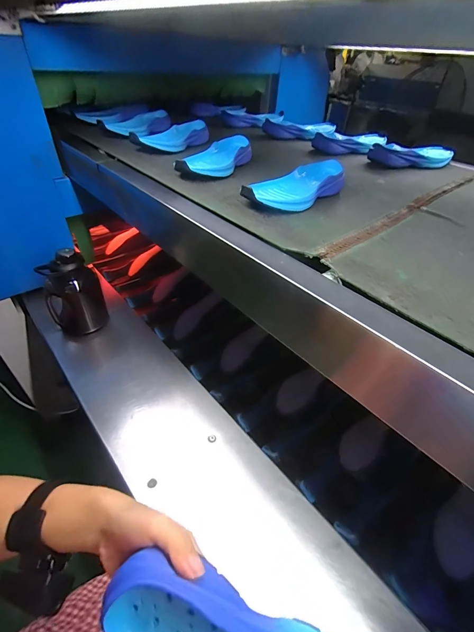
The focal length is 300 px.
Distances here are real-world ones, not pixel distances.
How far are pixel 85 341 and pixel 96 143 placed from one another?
53.0cm

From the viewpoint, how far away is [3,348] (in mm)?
1021

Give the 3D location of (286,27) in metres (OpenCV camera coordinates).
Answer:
(0.143, -0.832, 0.878)

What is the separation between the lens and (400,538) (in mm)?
563

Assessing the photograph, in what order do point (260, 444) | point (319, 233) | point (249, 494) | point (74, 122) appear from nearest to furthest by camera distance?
1. point (319, 233)
2. point (249, 494)
3. point (260, 444)
4. point (74, 122)

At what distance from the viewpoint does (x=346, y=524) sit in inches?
22.70

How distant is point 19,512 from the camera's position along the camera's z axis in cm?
29.6

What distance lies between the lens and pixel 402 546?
1.830 ft

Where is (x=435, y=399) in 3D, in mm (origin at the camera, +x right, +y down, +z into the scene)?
(393, 165, 605)

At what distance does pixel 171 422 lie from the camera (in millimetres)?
660

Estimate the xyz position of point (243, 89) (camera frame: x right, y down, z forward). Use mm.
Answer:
(23, -781, 1050)

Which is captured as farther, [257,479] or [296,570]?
[257,479]

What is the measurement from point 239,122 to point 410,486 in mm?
1098

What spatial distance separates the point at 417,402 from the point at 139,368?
639 millimetres

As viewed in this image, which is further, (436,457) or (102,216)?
(102,216)

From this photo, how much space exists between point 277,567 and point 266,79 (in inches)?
54.09

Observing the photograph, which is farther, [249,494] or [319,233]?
[249,494]

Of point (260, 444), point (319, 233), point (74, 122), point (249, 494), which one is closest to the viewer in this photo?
point (319, 233)

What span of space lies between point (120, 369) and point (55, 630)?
0.48 meters

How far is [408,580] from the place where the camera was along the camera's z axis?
52.9cm

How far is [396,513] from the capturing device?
580 mm

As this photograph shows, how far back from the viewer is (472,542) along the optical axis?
0.54m

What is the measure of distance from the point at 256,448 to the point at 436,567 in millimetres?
363
